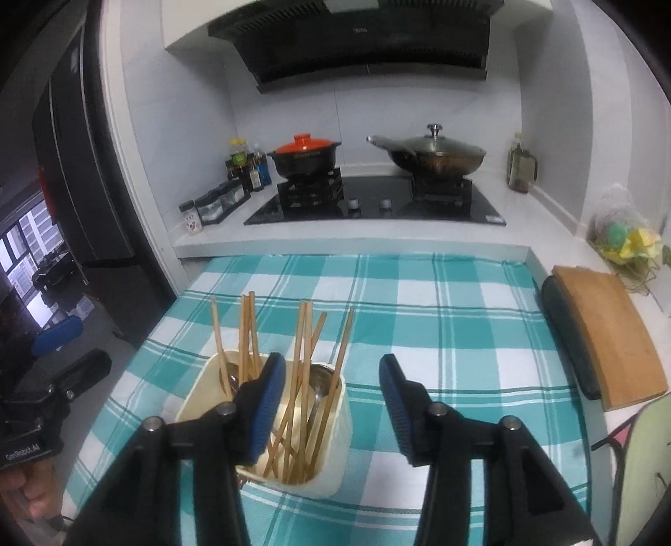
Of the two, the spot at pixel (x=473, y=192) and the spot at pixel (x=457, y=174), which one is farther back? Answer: the spot at pixel (x=473, y=192)
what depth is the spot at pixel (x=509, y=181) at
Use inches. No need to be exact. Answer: ~30 inches
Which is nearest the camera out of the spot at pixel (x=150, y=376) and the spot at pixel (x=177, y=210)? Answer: the spot at pixel (x=150, y=376)
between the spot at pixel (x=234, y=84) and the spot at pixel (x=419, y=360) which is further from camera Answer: the spot at pixel (x=234, y=84)
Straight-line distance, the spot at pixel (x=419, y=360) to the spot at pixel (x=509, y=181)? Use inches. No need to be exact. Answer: ~35 inches
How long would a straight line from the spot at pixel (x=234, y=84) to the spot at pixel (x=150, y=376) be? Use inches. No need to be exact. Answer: ~46 inches
